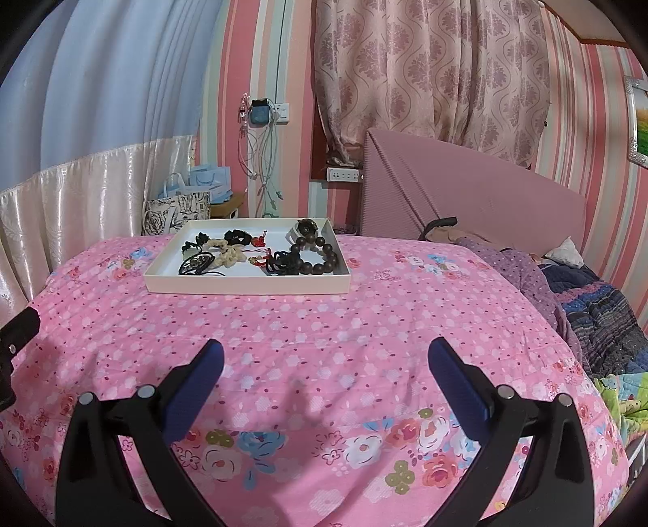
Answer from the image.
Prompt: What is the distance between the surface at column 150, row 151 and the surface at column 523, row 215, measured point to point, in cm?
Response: 182.7

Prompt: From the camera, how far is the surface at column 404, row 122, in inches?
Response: 38.9

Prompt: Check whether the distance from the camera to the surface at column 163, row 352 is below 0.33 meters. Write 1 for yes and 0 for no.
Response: 1

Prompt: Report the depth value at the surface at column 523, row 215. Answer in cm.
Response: 112.7

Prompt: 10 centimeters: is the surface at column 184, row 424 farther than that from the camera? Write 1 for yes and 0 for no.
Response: 0

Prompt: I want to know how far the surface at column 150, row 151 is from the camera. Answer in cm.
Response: 58.5

